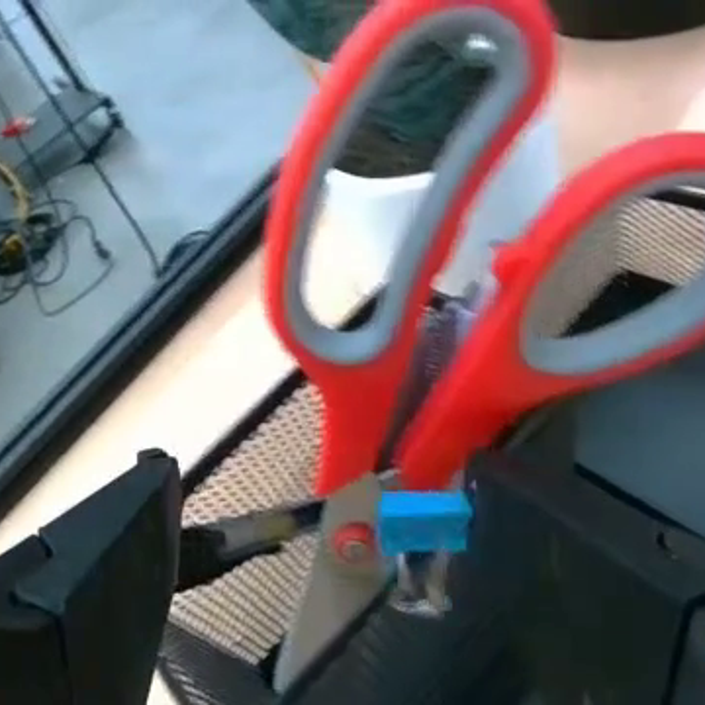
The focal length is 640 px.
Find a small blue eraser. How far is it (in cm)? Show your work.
Position in the image: (423, 517)
Opposite edges: (376, 523), (469, 523)
Span in pixels = 469 - 376 = 93 px
Actual span: about 1.5 cm
Depth = focal length * actual span / span in pixels = 640 * 1.5 / 93 = 10.3 cm
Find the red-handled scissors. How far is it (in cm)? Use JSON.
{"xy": [516, 369], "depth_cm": 11.5}
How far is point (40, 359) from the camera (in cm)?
190.8
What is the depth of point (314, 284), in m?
0.323
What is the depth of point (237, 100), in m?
2.467
